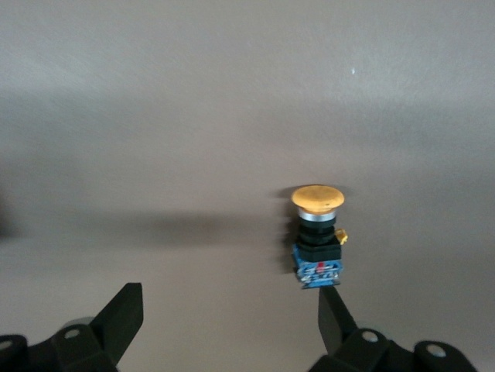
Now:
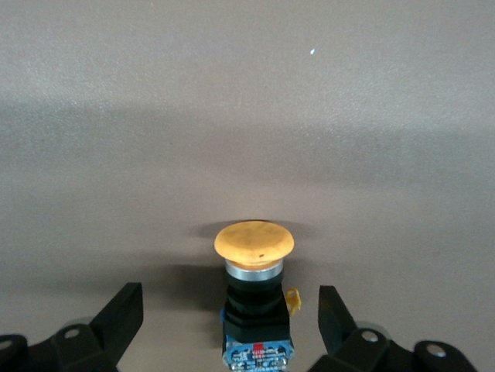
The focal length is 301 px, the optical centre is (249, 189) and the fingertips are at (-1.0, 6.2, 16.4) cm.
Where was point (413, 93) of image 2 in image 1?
[421, 78]
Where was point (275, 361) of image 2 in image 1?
[331, 274]
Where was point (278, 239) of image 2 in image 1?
[334, 195]
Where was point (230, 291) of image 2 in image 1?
[301, 229]
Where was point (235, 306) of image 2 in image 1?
[304, 238]
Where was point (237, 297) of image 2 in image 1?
[306, 233]
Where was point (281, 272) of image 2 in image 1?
[335, 216]
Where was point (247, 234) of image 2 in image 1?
[313, 193]
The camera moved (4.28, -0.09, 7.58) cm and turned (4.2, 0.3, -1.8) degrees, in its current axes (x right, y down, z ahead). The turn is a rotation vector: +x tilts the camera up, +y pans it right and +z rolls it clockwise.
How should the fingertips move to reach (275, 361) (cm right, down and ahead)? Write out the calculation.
Same point in image 1: (331, 274)
Lens distortion: small
Without the rotation = (331, 274) rotated by (-4.2, -0.3, 1.8) degrees = (328, 301)
Disparity in y = 301 - 361 = -60 px
Pixels from centre = 301 - 189 = 112 px
Depth = (focal length * move down - pixels from centre * move ahead) / disparity = (301 * (-0.09) - 112 * 7.58) / (-60) = (-27.09 - 848.96) / (-60) = -876.05 / (-60) = 14.6 cm
Right of the camera = (x - centre x) * depth / focal length = (275 - 249) * 14.6 / 301 = 1.3 cm
Down from the camera = (y - centre y) * depth / focal length = (361 - 189) * 14.6 / 301 = 8.3 cm
From the fingertips = (right, down, depth) - fingertips = (1.3, 8.3, 14.6) - (-1.0, 6.2, 16.4) = (2.3, 2.1, -1.8) cm
If I closed now, would that point be between the fingertips? no
